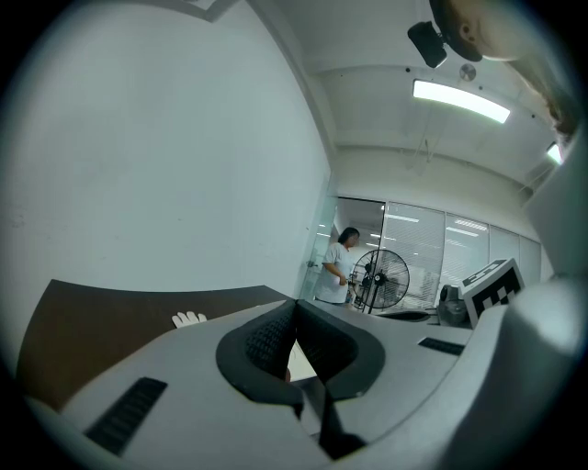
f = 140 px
Give me the difference in range between the point at (367, 195) and the point at (234, 176), the first being farther. (in m) -> By about 1.86 m.
Can you tell me whether the point at (254, 155) or the point at (352, 132) is closer to the camera? -> It's the point at (254, 155).
Find the real distance, not the image one, between the point at (234, 176) and the point at (367, 195). (in m) -> It's about 2.64 m.
nearer the camera? the point at (215, 302) or the point at (405, 300) -> Looks like the point at (215, 302).
What's the depth of the point at (271, 274) in this frame, in m? -> It's roughly 1.25 m from the lens.
